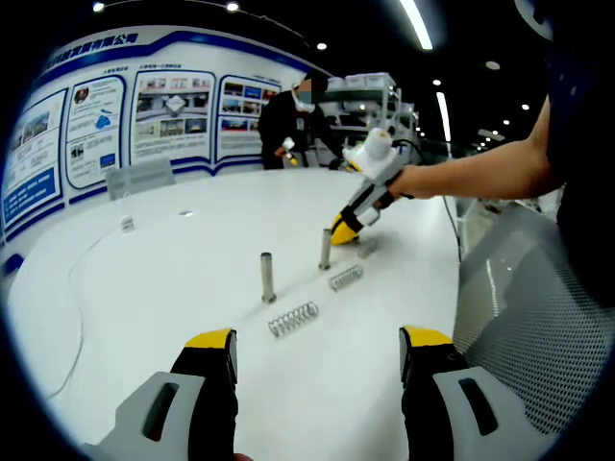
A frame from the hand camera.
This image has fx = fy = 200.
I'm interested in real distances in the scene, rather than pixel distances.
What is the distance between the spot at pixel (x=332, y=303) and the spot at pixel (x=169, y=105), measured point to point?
2347 mm.

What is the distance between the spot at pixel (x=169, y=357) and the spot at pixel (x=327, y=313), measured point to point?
170 mm.

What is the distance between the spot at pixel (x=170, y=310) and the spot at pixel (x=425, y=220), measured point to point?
638 mm.

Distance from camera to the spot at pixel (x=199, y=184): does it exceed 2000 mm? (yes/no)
No.

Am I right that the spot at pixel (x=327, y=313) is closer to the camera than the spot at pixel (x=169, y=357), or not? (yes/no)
No.

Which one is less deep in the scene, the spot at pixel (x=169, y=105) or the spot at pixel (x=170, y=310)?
The spot at pixel (x=170, y=310).

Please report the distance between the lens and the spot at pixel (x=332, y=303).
223 mm.

